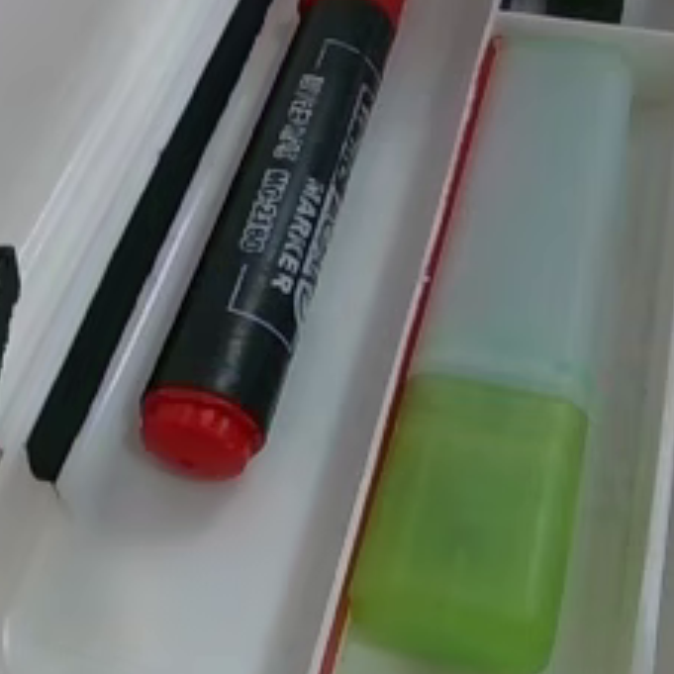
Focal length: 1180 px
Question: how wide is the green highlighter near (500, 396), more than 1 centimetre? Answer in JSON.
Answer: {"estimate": true}

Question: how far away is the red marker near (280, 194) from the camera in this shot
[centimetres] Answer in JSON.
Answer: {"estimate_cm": 19.0}

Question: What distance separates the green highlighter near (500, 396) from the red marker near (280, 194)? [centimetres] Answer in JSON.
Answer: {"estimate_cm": 4.8}

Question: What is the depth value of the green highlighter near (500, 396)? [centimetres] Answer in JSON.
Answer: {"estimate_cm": 17.3}

